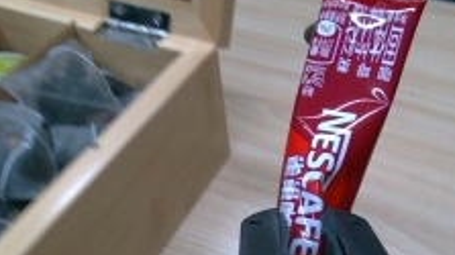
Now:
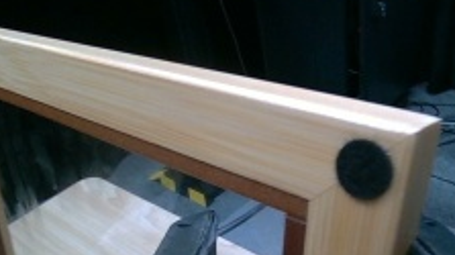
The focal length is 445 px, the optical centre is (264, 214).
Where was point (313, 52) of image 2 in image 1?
out of view
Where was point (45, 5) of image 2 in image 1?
out of view
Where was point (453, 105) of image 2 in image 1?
out of view
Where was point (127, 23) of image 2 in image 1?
out of view
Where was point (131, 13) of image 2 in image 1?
out of view
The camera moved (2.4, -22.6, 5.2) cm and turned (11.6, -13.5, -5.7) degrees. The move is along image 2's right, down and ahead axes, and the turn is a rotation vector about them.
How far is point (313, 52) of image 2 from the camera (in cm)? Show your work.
Match in image 1: out of view, so can't triangulate
Estimated depth ≈ 145.3 cm
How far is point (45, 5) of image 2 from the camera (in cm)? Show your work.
Match in image 1: out of view, so can't triangulate
Estimated depth ≈ 108.1 cm
